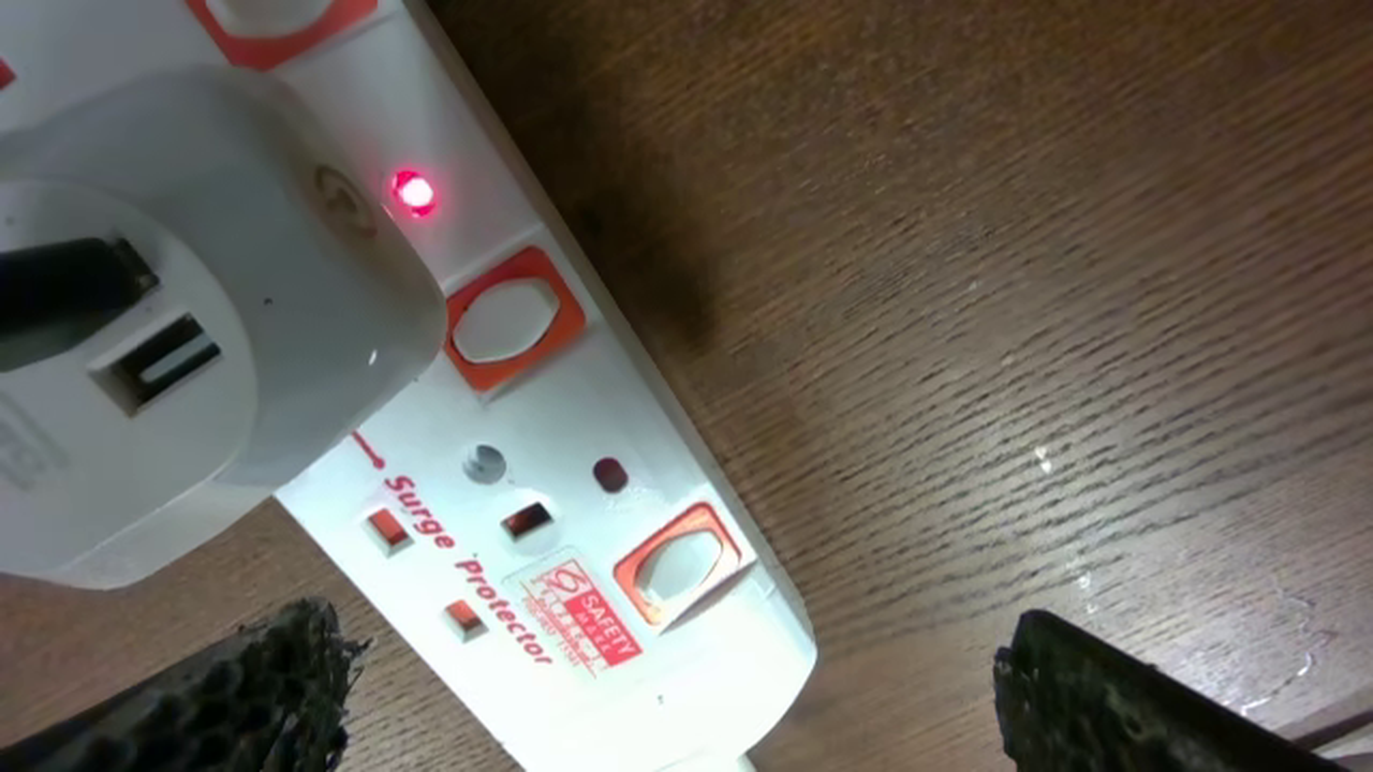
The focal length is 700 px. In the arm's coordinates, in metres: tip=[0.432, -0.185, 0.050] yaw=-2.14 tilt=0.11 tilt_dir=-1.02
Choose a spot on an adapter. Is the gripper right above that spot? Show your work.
Adapter: at (149, 367)
Where the gripper would land: (672, 521)
Error right in the picture ≈ -0.058 m
Error up in the picture ≈ 0.040 m
Picture right, in the arm's axes = (cos(yaw), sin(yaw)) = (cos(-2.14), sin(-2.14)) = (-0.539, -0.842)
Picture up, in the arm's axes = (-sin(yaw), cos(yaw)) = (0.842, -0.539)
Move = error right * picture right + error up * picture up = -0.058 * (-0.539, -0.842) + 0.040 * (0.842, -0.539) = (0.065, 0.027) m
Target = tip + move = (0.432, -0.185) + (0.065, 0.027) = (0.497, -0.158) m
Distance to move = sqrt(0.065^2 + 0.027^2) = 0.070 m
Lined up (within 0.02 m)? 0.070 >= 0.02, so no
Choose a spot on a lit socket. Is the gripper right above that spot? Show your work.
Lit socket: at (580, 535)
Where the gripper would land: (672, 521)
Error right in the picture ≈ -0.016 m
Error up in the picture ≈ -0.002 m
Picture right, in the arm's axes = (cos(yaw), sin(yaw)) = (cos(-2.14), sin(-2.14)) = (-0.539, -0.842)
Picture up, in the arm's axes = (-sin(yaw), cos(yaw)) = (0.842, -0.539)
Move = error right * picture right + error up * picture up = -0.016 * (-0.539, -0.842) + (-0.002) * (0.842, -0.539) = (0.007, 0.015) m
Target = tip + move = (0.432, -0.185) + (0.007, 0.015) = (0.439, -0.170) m
Distance to move = sqrt(0.007^2 + 0.015^2) = 0.017 m
Lined up (within 0.02 m)? 0.017 < 0.02, so yes
